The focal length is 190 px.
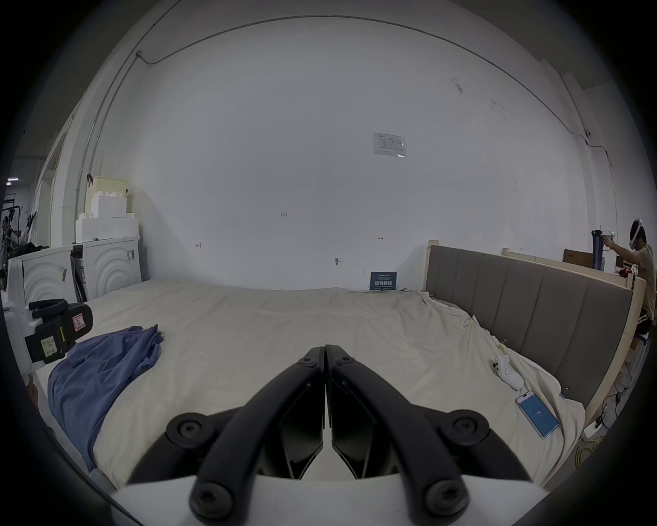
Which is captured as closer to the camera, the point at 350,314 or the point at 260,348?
the point at 260,348

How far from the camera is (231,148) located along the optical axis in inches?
42.29

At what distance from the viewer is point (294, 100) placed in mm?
1021

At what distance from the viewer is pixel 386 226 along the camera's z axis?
3.848ft

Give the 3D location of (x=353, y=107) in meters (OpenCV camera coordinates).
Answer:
(0.165, -1.058, 1.034)

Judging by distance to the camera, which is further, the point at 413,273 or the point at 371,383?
the point at 413,273

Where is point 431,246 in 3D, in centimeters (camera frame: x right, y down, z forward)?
(63.3, -10.4, 109.4)

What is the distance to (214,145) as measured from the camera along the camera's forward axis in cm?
106.4

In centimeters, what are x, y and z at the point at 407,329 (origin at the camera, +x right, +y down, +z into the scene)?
(28.5, 24.1, 64.4)

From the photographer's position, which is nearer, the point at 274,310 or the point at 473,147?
the point at 274,310

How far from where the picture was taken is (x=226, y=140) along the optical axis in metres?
1.063

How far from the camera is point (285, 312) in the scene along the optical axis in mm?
811

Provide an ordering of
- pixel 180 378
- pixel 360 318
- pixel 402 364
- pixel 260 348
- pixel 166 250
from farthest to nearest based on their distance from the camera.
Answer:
pixel 166 250 > pixel 360 318 > pixel 260 348 > pixel 402 364 > pixel 180 378

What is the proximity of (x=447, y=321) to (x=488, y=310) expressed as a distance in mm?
173

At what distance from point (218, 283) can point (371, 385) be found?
1.390 m

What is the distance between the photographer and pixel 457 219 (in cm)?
116.3

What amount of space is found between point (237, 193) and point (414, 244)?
3.927 ft

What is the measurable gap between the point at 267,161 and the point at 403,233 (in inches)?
39.06

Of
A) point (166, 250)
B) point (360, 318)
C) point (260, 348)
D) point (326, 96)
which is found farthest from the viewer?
point (166, 250)

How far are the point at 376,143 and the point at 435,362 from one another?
1.230m

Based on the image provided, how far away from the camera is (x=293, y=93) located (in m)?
1.008

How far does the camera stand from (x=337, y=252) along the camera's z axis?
119.3 cm

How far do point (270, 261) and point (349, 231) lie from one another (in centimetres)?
52.8
